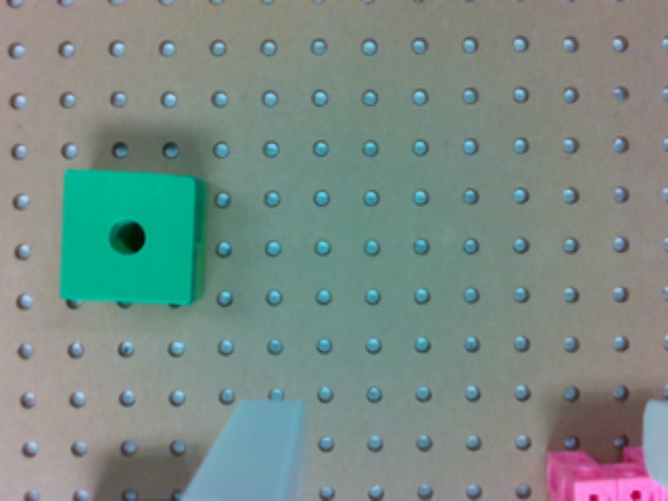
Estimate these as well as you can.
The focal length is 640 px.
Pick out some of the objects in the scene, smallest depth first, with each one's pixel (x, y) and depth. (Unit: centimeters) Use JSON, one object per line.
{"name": "pink plastic block", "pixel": [573, 474], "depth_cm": 30.2}
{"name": "green square block", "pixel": [126, 236], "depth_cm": 31.0}
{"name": "pink plastic block", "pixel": [631, 454], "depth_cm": 32.5}

